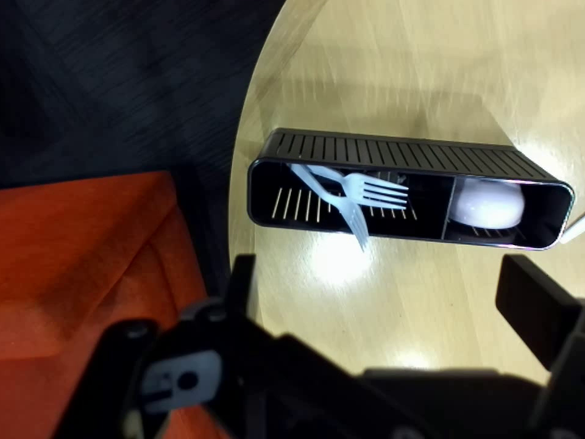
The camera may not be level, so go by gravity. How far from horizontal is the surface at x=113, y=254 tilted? ~87 deg
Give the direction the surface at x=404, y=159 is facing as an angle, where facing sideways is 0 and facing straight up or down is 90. ~5 deg
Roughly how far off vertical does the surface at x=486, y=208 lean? ~82 deg
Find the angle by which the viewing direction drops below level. ~61 deg
